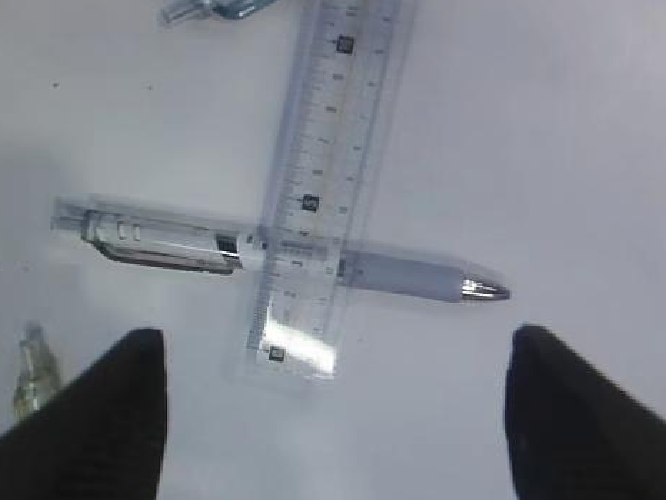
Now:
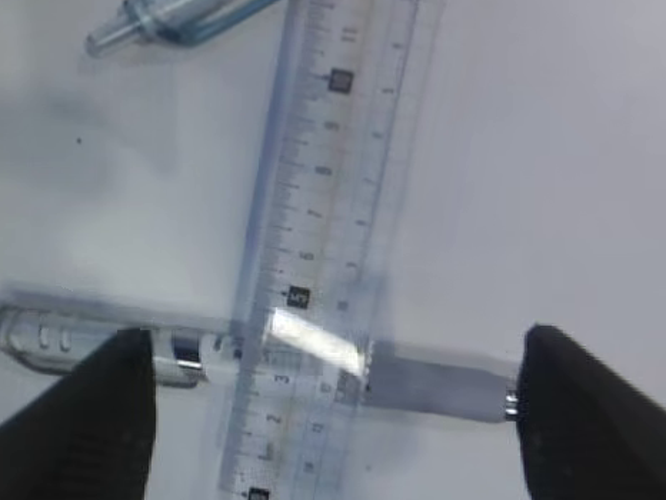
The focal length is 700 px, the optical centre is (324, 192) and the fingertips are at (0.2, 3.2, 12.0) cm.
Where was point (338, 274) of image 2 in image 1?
[340, 186]
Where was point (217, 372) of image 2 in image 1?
[249, 259]
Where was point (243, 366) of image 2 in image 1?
[268, 254]
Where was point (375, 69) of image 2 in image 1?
[370, 36]
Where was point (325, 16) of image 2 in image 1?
out of view
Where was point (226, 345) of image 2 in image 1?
[256, 239]
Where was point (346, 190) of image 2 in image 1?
[347, 124]
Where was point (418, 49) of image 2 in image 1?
[402, 22]
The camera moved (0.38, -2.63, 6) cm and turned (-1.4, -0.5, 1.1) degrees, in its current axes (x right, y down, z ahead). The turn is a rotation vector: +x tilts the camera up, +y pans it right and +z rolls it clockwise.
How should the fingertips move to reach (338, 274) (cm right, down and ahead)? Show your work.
In image 1: (340, 186)
Lens distortion: small
Without the rotation = (340, 186) rotated by (1.4, 0.5, -1.1) degrees = (346, 169)
Parallax in y = 169 - 274 = -105 px
Pixels from centre = 169 - 192 = -23 px
Depth = (focal length * move down - pixels from centre * move ahead) / parallax = (700 * (-2.63) - (-23) * 6) / (-105) = (-1841 - (-138)) / (-105) = -1703 / (-105) = 16.2 cm
Right of the camera = (x - centre x) * depth / focal length = (338 - 324) * 16.2 / 700 = 0.3 cm
Down from the camera = (y - centre y) * depth / focal length = (274 - 192) * 16.2 / 700 = 1.9 cm
From the fingertips = (right, down, depth) - fingertips = (0.3, 1.9, 16.2) - (0.2, 3.2, 12.0) = (0.1, -1.3, 4.2) cm
If I closed now, would that point be between the fingertips? no
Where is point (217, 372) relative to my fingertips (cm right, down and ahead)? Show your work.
In image 1: (249, 259)
Lens distortion: small
Without the rotation = (249, 259) rotated by (1.4, 0.5, -1.1) degrees = (256, 243)
Parallax in y = 243 - 372 = -129 px
Pixels from centre = 243 - 192 = 51 px
Depth = (focal length * move down - pixels from centre * move ahead) / parallax = (700 * (-2.63) - 51 * 6) / (-129) = (-1841 - 306) / (-129) = -2147 / (-129) = 16.6 cm
Right of the camera = (x - centre x) * depth / focal length = (217 - 324) * 16.6 / 700 = -2.5 cm
Down from the camera = (y - centre y) * depth / focal length = (372 - 192) * 16.6 / 700 = 4.3 cm
From the fingertips = (right, down, depth) - fingertips = (-2.5, 4.3, 16.6) - (0.2, 3.2, 12.0) = (-2.7, 1.1, 4.6) cm
If I closed now, would that point be between the fingertips? no
